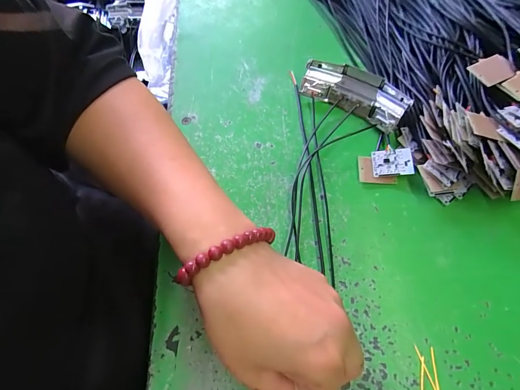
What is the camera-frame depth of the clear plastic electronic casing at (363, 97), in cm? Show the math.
Edges: (306, 64), (405, 111)
Actual size across the line of sight ≈ 10.2 cm
Size in the image = √((405 - 306)² + (111 - 64)²) = 110 px
Focal length ≈ 320 px
Depth = focal length · actual size / size in the image = 320 · 10.2 / 110 = 29.7 cm
